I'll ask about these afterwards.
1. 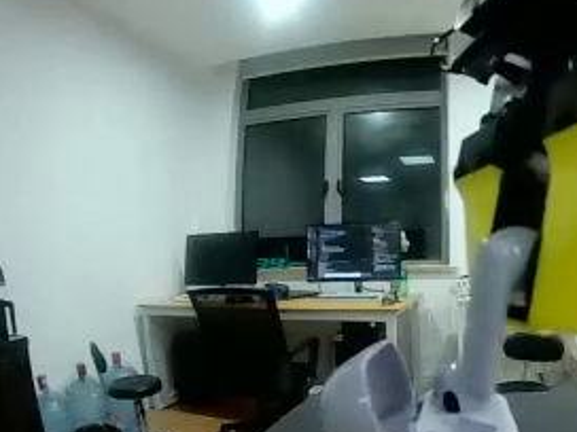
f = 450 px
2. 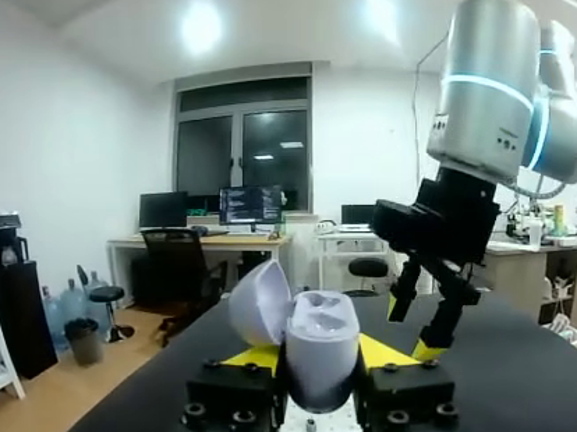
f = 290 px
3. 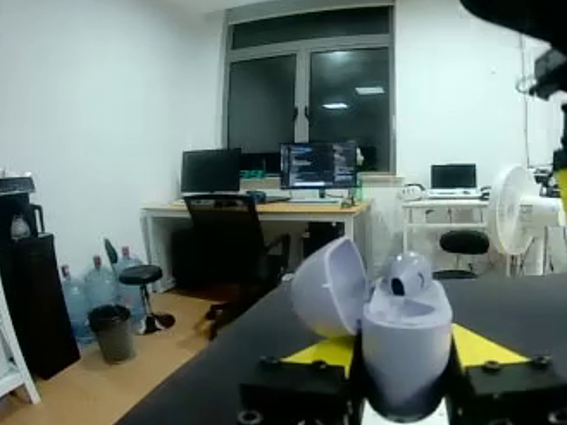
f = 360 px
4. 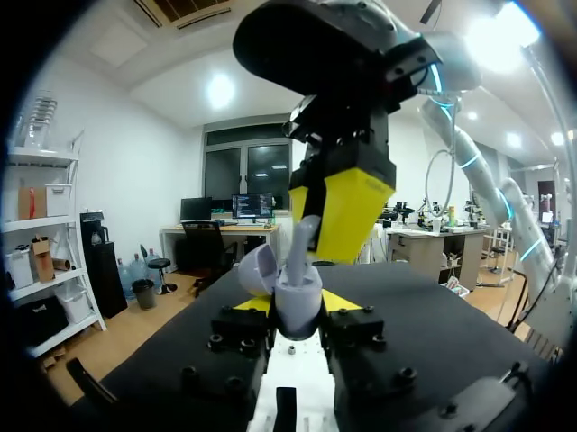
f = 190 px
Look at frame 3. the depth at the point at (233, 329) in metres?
Looks like 0.52 metres.
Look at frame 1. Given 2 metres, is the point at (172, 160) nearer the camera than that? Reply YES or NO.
NO
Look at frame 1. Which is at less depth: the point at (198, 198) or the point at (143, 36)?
The point at (143, 36) sits closer.
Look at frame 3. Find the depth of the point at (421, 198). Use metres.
That's 2.26 metres.
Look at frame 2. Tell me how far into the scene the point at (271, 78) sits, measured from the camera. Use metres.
Around 3.02 metres.
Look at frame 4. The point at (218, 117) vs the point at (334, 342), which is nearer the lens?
The point at (334, 342).
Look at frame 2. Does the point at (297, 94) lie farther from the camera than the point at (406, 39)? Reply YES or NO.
YES
